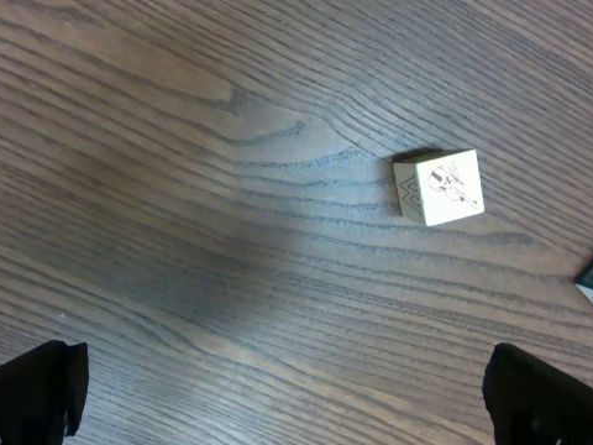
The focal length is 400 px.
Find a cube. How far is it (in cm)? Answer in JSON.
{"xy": [437, 177], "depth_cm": 18.7}
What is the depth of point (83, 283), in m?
0.21
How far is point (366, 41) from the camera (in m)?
0.20
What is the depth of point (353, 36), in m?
0.20
